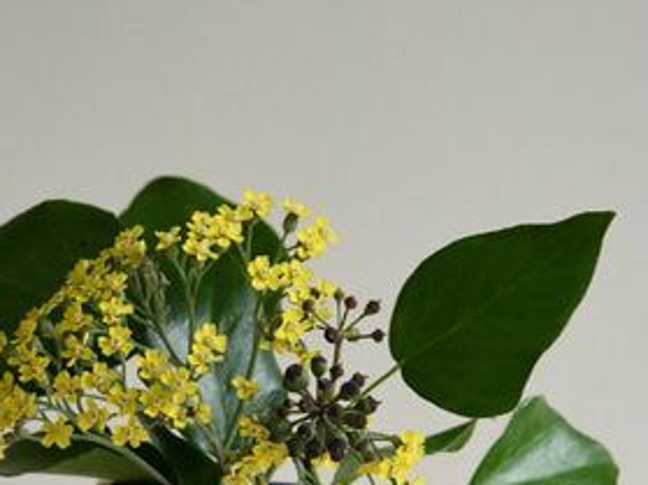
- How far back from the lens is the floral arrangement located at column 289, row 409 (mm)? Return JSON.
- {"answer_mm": 874}
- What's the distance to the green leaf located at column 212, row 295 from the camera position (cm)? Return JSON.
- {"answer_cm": 93.0}
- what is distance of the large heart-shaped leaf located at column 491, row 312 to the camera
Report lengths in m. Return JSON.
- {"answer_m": 0.883}
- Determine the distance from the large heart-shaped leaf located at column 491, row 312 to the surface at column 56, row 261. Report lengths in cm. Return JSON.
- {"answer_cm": 13.3}
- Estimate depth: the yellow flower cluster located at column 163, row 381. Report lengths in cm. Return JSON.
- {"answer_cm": 87.4}
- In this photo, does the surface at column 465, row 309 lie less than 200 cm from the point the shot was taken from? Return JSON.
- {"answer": true}
